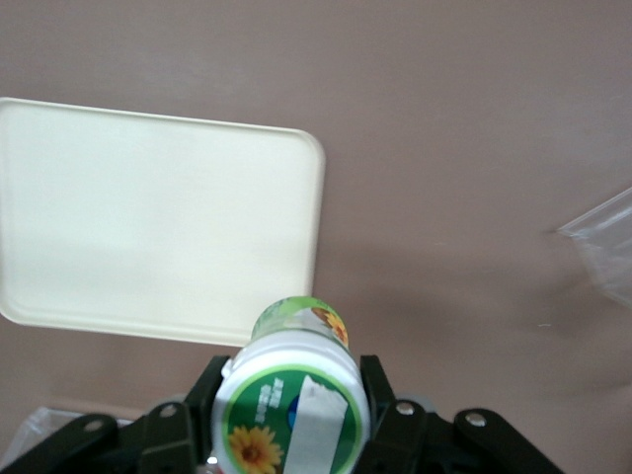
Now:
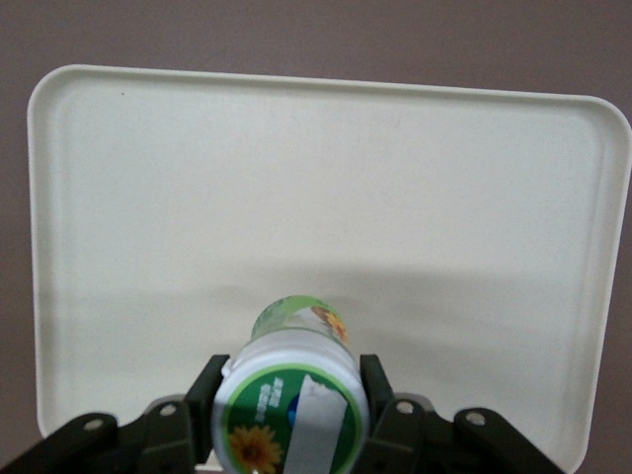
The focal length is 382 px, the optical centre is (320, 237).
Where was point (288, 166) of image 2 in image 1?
[132, 160]
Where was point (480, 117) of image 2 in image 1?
[241, 136]
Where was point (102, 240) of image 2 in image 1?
[25, 198]
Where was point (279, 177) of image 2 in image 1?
[127, 166]
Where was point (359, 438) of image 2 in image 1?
moved
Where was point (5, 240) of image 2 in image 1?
out of view
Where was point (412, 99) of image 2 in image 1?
[202, 124]
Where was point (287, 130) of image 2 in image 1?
[131, 139]
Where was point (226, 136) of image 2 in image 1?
[96, 141]
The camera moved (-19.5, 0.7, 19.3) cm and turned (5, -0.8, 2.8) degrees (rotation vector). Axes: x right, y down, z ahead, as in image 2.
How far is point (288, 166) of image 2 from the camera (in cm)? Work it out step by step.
In image 1: (132, 160)
Lens distortion: small
Without the rotation = (132, 160) rotated by (-5, 0.8, -2.8) degrees = (138, 203)
Disparity in x = 138 - 288 = -150 px
Pixels from centre = 138 - 320 = -182 px
Depth = (focal length * move right - pixels from centre * move ahead) / disparity = (382 * (-19.5) - (-182) * 19.3) / (-150) = (-7449 - (-3512.6)) / (-150) = -3936.4 / (-150) = 26.2 cm
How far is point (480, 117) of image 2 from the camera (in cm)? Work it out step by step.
In image 1: (241, 136)
Lens distortion: small
Without the rotation = (241, 136) rotated by (-5, 0.8, -2.8) degrees = (244, 175)
Disparity in x = 244 - 480 = -236 px
Pixels from centre = 244 - 320 = -76 px
Depth = (focal length * move right - pixels from centre * move ahead) / disparity = (382 * (-19.5) - (-76) * 19.3) / (-236) = (-7449 - (-1466.8)) / (-236) = -5982.2 / (-236) = 25.3 cm
